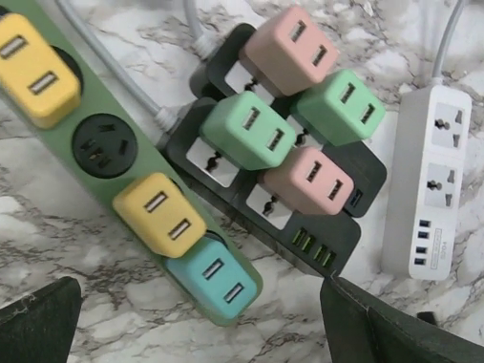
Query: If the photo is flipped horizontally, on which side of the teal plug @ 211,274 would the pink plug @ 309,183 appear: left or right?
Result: Left.
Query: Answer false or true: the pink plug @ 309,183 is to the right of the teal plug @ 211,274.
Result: True.
